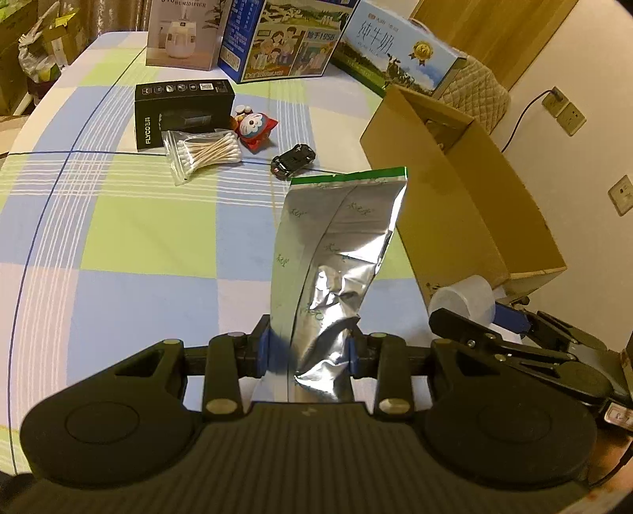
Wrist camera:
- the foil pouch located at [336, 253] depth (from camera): 0.125 m
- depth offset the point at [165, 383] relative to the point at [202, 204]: -0.256 m
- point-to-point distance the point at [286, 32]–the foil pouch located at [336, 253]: 0.489 m
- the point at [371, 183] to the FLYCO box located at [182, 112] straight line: 0.298 m
